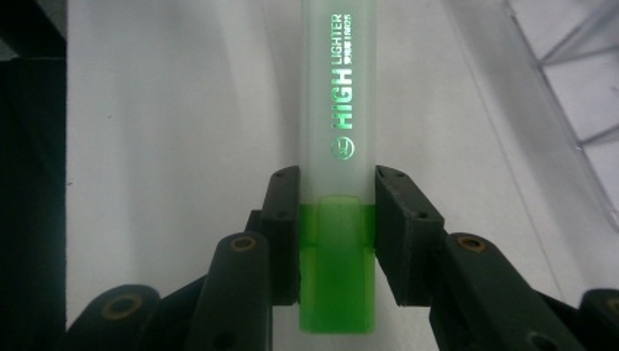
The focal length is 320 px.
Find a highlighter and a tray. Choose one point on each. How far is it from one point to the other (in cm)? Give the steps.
Highlighter: pixel (339, 110), depth ≈ 8.4 cm
Tray: pixel (577, 66), depth ≈ 14.7 cm
Difference across the image ≈ 12.2 cm
Depth difference = 14.7 - 8.4 = 6.3 cm
Distance = √(difference across the image² + depth difference²) = √(12.2² + 6.3²) = 13.7 cm
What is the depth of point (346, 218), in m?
0.085
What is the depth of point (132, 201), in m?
0.141
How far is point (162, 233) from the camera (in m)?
0.137
